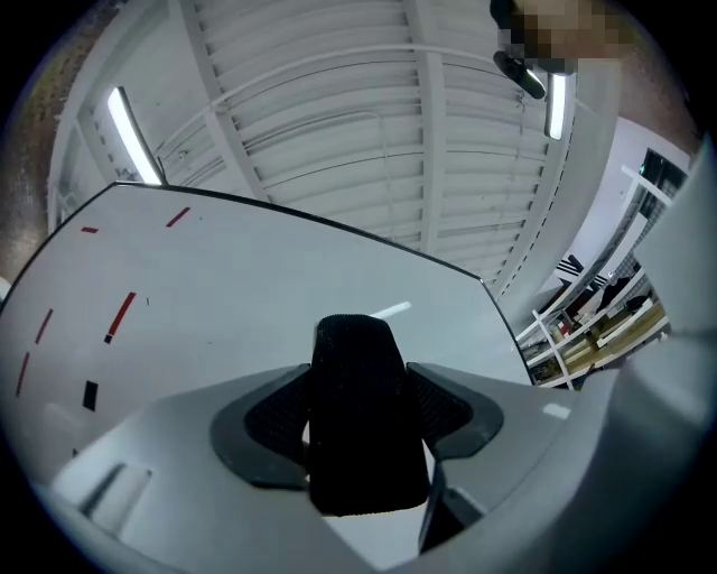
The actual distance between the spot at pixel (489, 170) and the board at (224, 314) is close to 2215 millimeters.
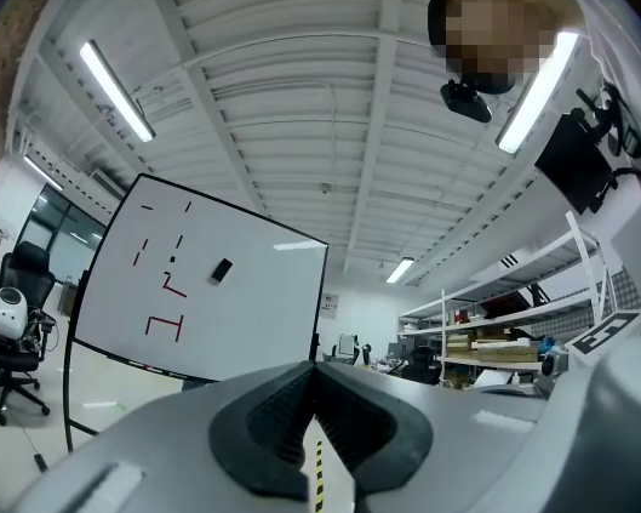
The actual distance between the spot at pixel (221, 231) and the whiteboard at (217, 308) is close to 401 millimeters.
